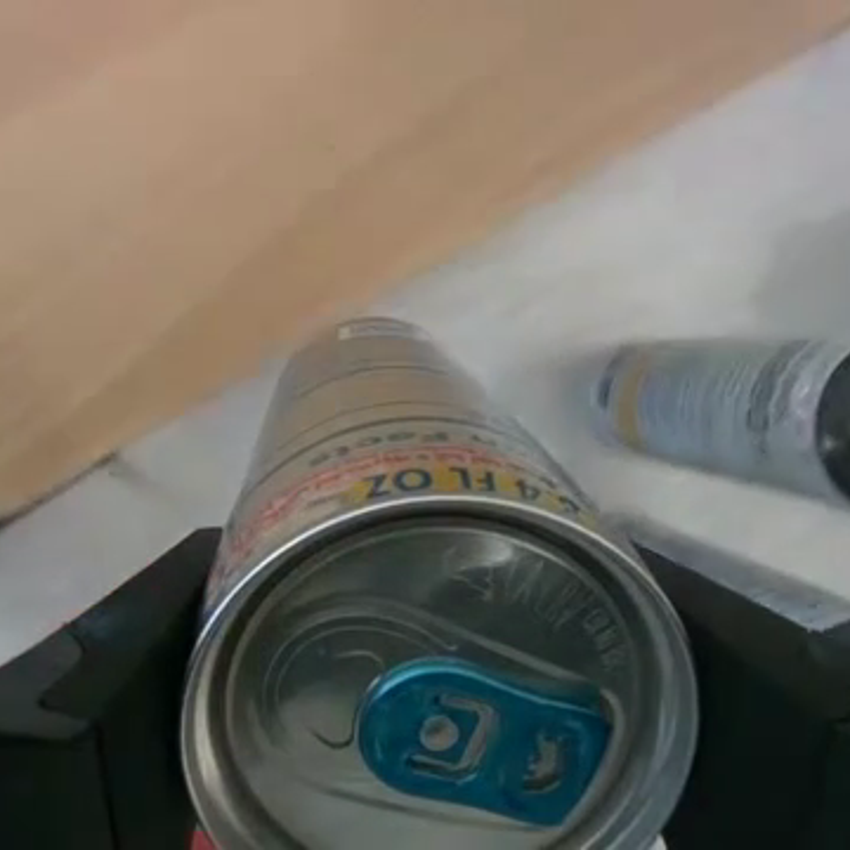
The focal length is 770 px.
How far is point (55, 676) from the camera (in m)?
0.064
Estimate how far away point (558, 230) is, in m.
0.374
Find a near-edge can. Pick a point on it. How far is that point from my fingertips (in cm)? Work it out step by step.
Where the fingertips would meet: at (412, 565), depth ≈ 11.0 cm
Near-edge can: at (841, 423), depth ≈ 22.0 cm
Ahead = object depth − fingertip depth = 22.0 − 11.0 = 11.0 cm
Right of the fingertips ≈ 13.5 cm
Down from the fingertips ≈ -2.1 cm
Straight-line distance = √(ahead² + right² + down²) = √(11.0² + 13.5² + (-2.1)²) = 17.5 cm
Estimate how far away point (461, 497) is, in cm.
7.1
